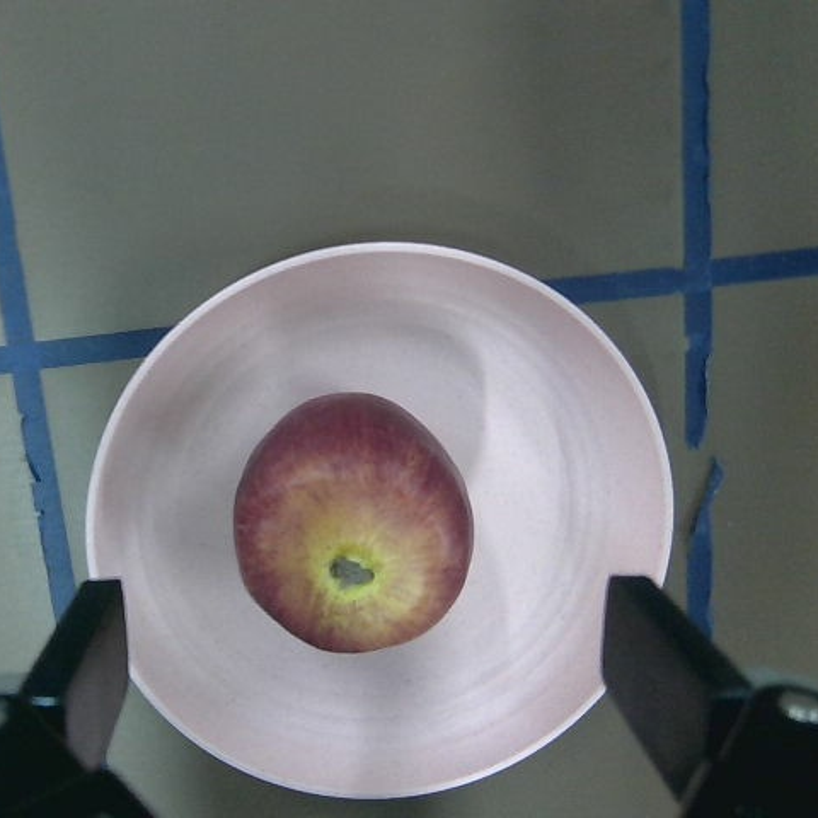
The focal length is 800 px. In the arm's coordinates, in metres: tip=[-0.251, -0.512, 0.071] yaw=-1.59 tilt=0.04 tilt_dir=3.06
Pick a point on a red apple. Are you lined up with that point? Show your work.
Red apple: pixel (353, 518)
Where the gripper would land: (353, 494)
Error right in the picture: about 0.000 m
Error up in the picture: about -0.007 m
Picture right, in the arm's axes = (cos(yaw), sin(yaw)) = (cos(-1.59), sin(-1.59)) = (-0.019, -1.000)
Picture up, in the arm's axes = (-sin(yaw), cos(yaw)) = (1.000, -0.019)
Move = error right * picture right + error up * picture up = 0.000 * (-0.019, -1.000) + (-0.007) * (1.000, -0.019) = (-0.007, 0.000) m
Goal = tip + move = (-0.251, -0.512) + (-0.007, 0.000) = (-0.258, -0.512) m
Length of the move = sqrt((-0.007)^2 + 0.000^2) = 0.007 m
Lined up (within 0.02 m)? 0.007 < 0.02, so yes
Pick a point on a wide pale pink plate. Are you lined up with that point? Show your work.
Wide pale pink plate: pixel (539, 409)
Where the gripper would land: (353, 494)
Error right in the picture: about 0.067 m
Error up in the picture: about 0.005 m
Picture right, in the arm's axes = (cos(yaw), sin(yaw)) = (cos(-1.59), sin(-1.59)) = (-0.019, -1.000)
Picture up, in the arm's axes = (-sin(yaw), cos(yaw)) = (1.000, -0.019)
Move = error right * picture right + error up * picture up = 0.067 * (-0.019, -1.000) + 0.005 * (1.000, -0.019) = (0.004, -0.067) m
Goal = tip + move = (-0.251, -0.512) + (0.004, -0.067) = (-0.247, -0.579) m
Length of the move = sqrt(0.004^2 + (-0.067)^2) = 0.067 m
Lined up (within 0.02 m)? 0.067 >= 0.02, so no
